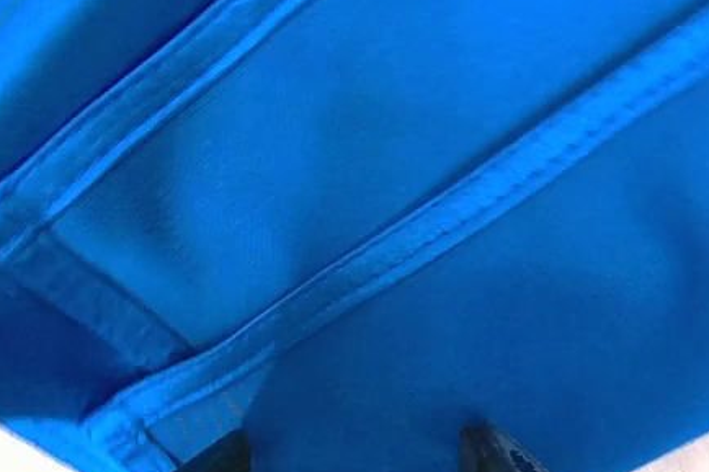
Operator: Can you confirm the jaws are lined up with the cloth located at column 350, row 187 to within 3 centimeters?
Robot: no
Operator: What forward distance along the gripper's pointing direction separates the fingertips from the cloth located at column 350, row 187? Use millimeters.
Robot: 20 millimeters
